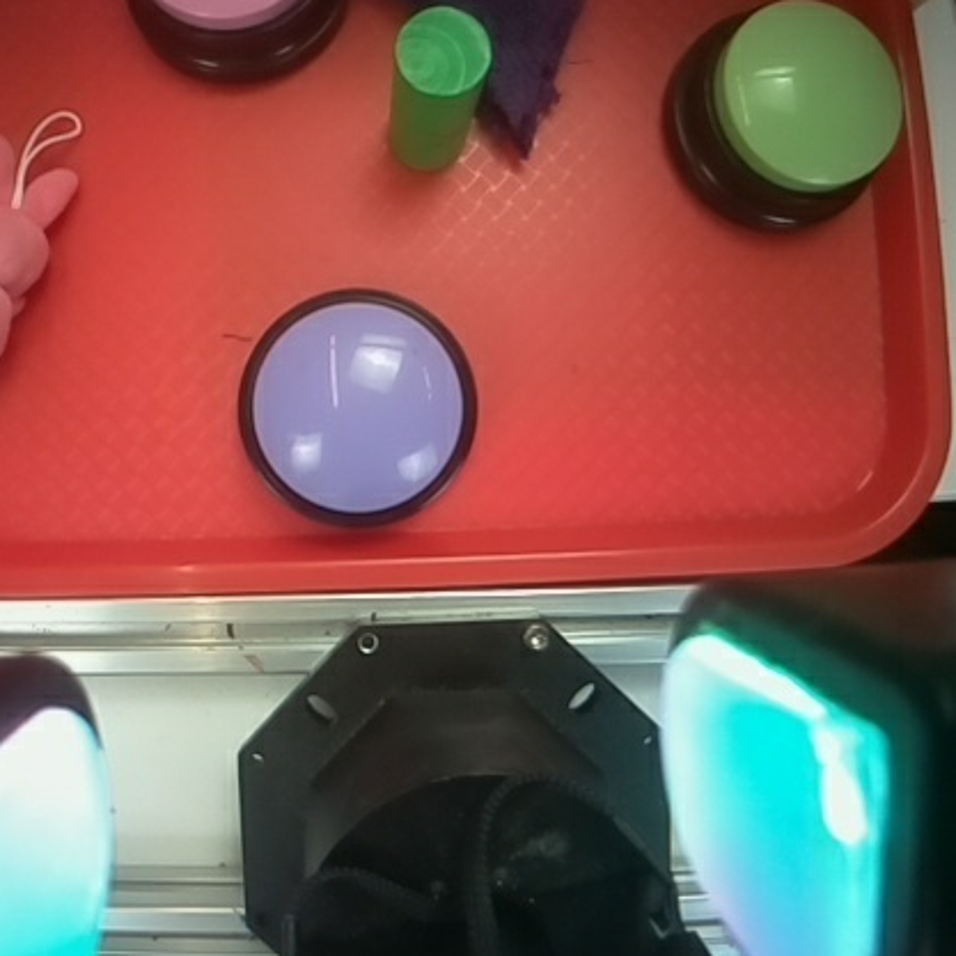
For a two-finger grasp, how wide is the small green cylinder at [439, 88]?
3 cm
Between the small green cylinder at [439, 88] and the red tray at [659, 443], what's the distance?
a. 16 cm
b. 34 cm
a
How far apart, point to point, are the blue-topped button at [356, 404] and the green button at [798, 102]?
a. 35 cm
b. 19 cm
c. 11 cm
b
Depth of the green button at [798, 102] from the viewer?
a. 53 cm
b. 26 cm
b
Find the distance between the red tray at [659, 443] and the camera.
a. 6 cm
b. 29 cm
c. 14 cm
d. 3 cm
b
